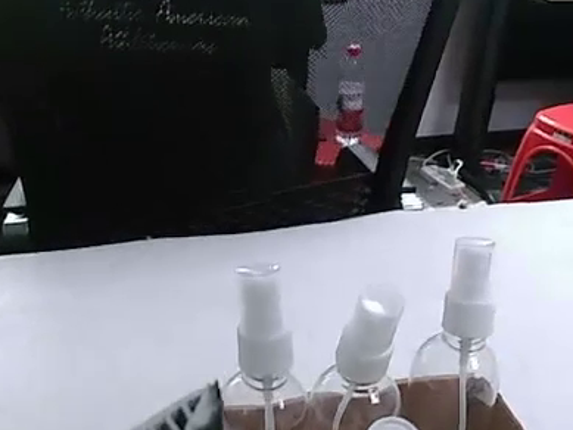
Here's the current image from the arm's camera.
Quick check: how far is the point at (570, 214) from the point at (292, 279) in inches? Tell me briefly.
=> About 11.6 inches, straight-line.
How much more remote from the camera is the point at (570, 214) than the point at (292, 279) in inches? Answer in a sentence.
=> My estimate is 4.6 inches.
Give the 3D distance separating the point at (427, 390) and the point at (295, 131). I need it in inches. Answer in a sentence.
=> It's about 16.9 inches.
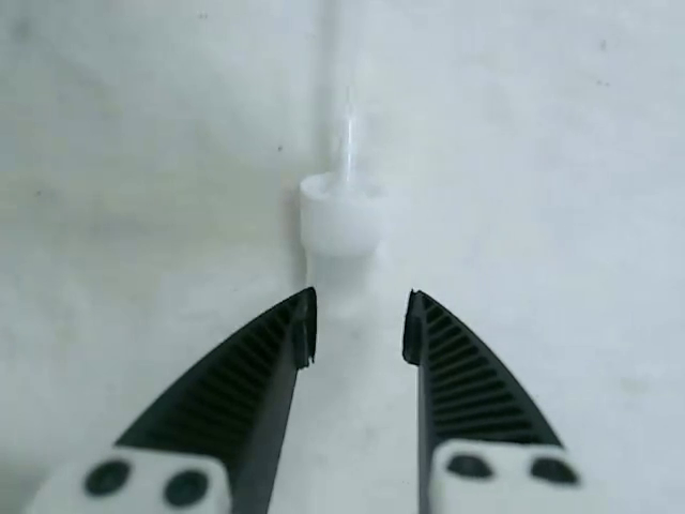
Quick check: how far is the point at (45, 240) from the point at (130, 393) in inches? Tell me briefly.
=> About 2.2 inches, straight-line.
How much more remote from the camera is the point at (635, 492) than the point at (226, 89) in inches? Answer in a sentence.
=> My estimate is 2.2 inches.
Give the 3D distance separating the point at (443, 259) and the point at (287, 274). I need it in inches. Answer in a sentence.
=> It's about 1.9 inches.
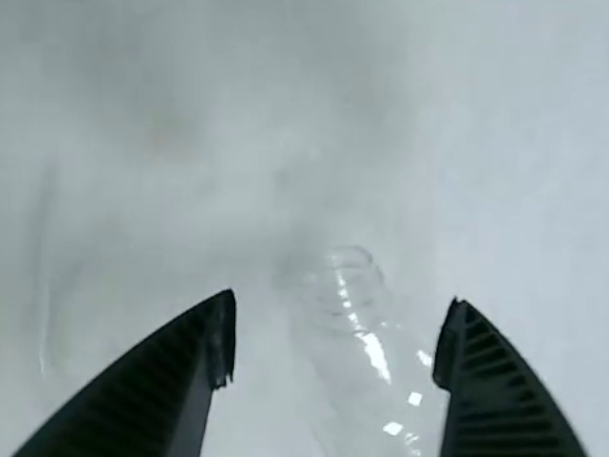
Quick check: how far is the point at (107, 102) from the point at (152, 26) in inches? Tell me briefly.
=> About 0.8 inches, straight-line.
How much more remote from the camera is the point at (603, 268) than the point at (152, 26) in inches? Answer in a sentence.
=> My estimate is 1.0 inches.
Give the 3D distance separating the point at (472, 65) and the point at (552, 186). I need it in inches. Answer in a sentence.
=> It's about 1.5 inches.
